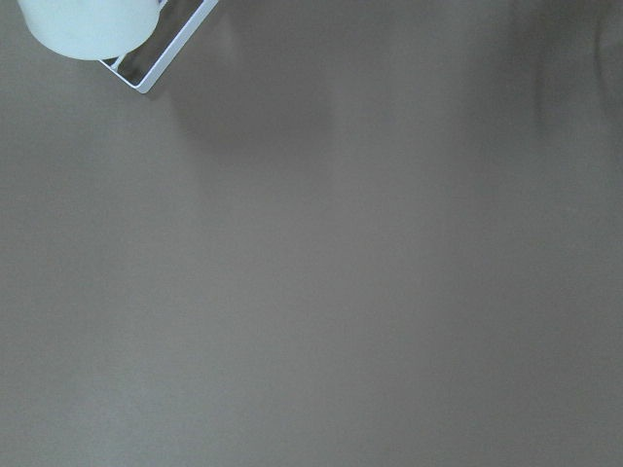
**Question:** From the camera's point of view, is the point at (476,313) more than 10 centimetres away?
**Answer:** yes

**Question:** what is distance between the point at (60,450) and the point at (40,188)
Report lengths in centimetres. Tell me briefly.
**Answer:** The distance from the point at (60,450) to the point at (40,188) is 18.3 centimetres.

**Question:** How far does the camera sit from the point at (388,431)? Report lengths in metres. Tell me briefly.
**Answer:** Seen from the camera, the point at (388,431) lies at a depth of 0.332 metres.

